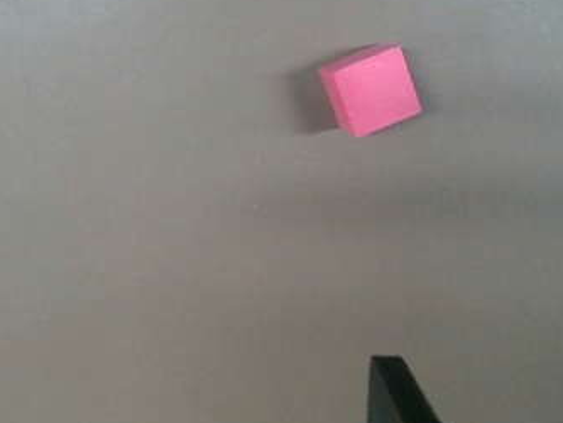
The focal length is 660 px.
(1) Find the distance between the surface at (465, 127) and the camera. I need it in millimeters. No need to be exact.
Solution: 619 millimetres
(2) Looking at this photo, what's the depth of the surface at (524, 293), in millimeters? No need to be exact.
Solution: 672 millimetres
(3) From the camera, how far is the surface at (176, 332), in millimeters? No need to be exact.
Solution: 641 millimetres
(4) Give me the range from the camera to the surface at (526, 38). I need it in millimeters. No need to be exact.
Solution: 603 millimetres
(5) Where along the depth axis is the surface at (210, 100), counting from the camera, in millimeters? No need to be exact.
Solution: 583 millimetres
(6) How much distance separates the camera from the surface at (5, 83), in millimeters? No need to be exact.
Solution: 557 millimetres
